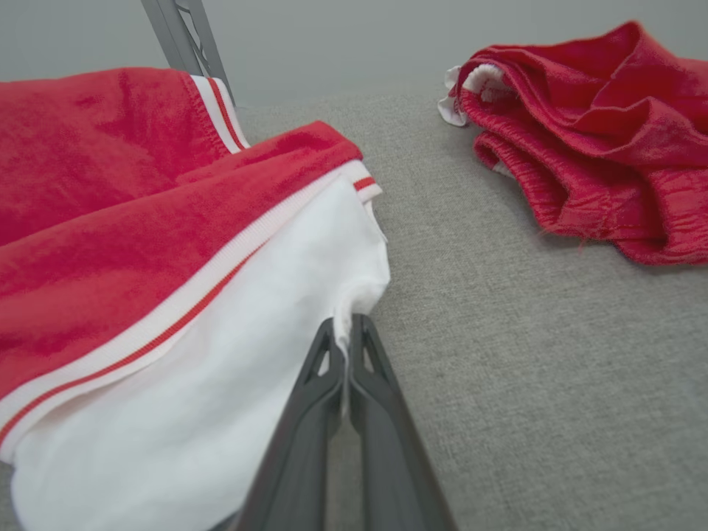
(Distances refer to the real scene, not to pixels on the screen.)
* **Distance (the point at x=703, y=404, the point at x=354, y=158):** 5.6 in
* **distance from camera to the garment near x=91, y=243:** 5.1 in
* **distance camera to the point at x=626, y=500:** 3.6 in
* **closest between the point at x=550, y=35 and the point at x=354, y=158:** the point at x=354, y=158
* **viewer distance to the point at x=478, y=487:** 3.7 in
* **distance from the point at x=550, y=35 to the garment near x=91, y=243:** 25.5 in
